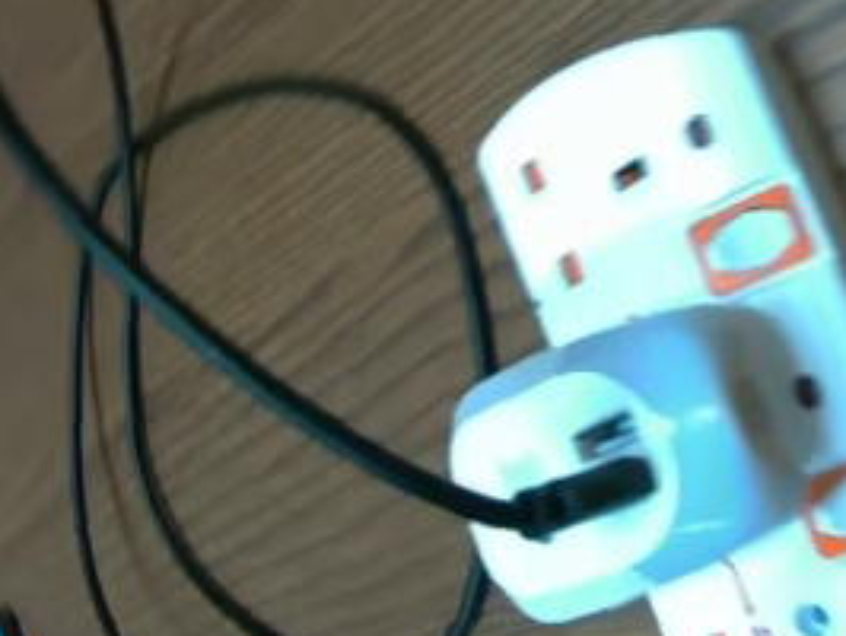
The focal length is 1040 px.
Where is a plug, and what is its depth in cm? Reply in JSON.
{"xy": [659, 395], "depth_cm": 17.7}
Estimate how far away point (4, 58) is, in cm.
40.7
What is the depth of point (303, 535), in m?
0.33
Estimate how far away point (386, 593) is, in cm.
31.2
